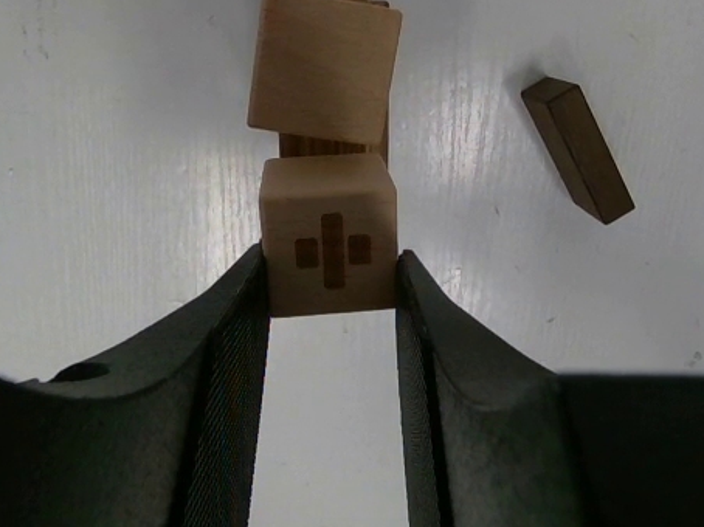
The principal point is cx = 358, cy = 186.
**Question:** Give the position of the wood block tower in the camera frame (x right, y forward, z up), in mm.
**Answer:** -7, 128, 25

